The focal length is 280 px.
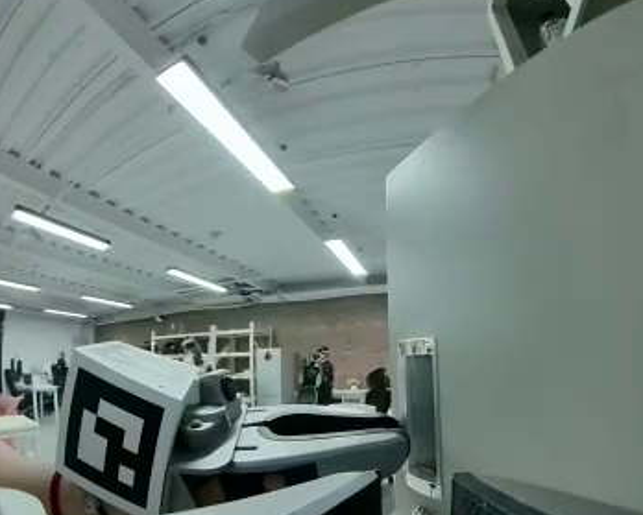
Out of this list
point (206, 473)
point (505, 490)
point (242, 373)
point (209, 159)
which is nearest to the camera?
point (505, 490)

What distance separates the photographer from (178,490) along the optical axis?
0.099 meters

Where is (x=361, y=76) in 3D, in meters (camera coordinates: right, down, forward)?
(0.183, -1.169, 1.752)

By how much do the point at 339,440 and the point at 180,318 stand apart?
22.309 feet

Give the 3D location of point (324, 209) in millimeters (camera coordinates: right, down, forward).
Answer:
(24, -536, 3279)

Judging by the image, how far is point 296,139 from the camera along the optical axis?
7.649ft

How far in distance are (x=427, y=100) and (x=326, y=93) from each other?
0.678 m

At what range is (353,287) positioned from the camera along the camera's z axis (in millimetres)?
4670

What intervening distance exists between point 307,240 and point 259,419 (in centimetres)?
389.2

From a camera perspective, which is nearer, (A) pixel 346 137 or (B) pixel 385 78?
(B) pixel 385 78

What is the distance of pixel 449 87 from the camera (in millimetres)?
1691

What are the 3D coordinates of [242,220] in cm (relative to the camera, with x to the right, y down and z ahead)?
(-95.3, -45.8, 363.4)

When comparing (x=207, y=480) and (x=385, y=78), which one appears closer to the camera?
(x=207, y=480)

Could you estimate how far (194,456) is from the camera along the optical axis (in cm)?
11.4

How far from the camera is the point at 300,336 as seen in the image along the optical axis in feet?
16.240

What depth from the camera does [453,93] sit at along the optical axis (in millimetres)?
1721

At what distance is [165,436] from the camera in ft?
0.345

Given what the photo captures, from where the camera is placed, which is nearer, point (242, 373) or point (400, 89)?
point (400, 89)

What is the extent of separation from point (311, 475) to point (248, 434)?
0.047m

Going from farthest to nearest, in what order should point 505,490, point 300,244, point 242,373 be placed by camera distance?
point 242,373 > point 300,244 > point 505,490

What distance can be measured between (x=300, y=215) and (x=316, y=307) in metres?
2.282

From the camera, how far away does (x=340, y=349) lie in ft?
15.101

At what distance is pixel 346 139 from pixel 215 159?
3.860ft
